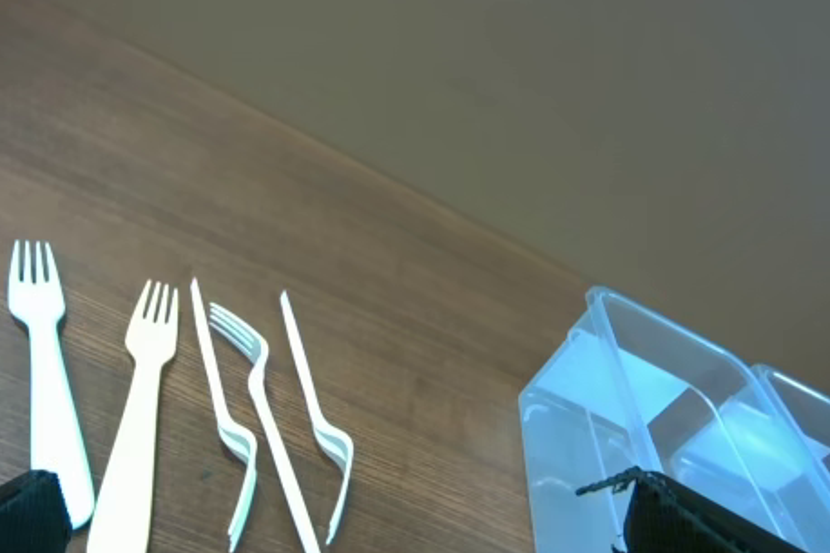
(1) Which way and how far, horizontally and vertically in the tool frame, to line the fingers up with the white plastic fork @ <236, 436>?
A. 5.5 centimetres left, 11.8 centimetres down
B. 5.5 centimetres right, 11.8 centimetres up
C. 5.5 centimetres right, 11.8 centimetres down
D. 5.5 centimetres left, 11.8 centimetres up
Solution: A. 5.5 centimetres left, 11.8 centimetres down
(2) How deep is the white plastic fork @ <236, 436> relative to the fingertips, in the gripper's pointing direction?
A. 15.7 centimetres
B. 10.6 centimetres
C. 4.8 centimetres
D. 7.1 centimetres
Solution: A. 15.7 centimetres
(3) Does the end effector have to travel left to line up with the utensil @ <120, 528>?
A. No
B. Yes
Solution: B. Yes
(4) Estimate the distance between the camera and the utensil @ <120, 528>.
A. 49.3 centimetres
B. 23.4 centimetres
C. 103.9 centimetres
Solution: B. 23.4 centimetres
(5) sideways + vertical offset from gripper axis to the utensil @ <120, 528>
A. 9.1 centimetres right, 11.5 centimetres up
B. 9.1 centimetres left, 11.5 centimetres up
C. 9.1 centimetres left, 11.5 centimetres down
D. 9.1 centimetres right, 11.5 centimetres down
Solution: C. 9.1 centimetres left, 11.5 centimetres down
